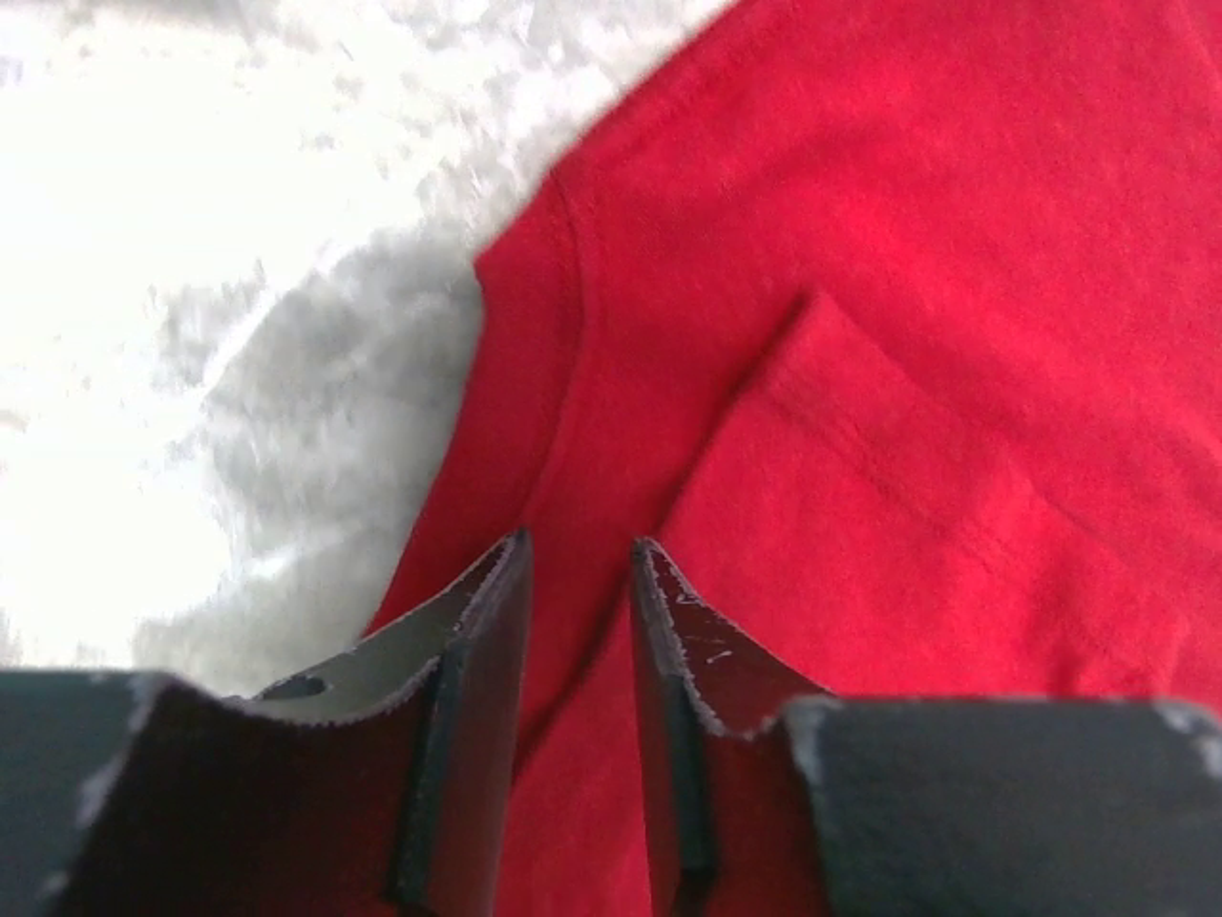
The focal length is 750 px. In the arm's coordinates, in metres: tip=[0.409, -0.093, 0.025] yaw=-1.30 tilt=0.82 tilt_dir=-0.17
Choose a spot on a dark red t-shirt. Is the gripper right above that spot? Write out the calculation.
Dark red t-shirt: pixel (917, 287)
Spot straight below the gripper: (561, 540)
Error right in the picture ~ 0.091 m
Error up in the picture ~ 0.056 m
Picture right, in the arm's axes = (cos(yaw), sin(yaw)) = (cos(-1.30), sin(-1.30)) = (0.267, -0.964)
Picture up, in the arm's axes = (-sin(yaw), cos(yaw)) = (0.964, 0.267)
Move = error right * picture right + error up * picture up = 0.091 * (0.267, -0.964) + 0.056 * (0.964, 0.267) = (0.078, -0.073) m
New position = tip + move = (0.409, -0.093) + (0.078, -0.073) = (0.487, -0.166) m
Length of the move = sqrt(0.078**2 + (-0.073)**2) = 0.107 m
Lined up (within 0.02 m)? 0.107 >= 0.02, so no
